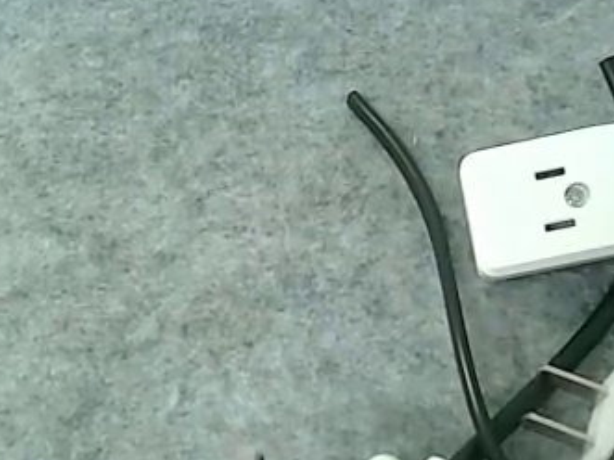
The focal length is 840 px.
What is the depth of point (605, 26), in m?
0.241
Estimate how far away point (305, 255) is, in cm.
21.9
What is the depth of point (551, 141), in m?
0.192
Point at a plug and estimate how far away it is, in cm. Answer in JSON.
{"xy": [600, 191], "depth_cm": 19.0}
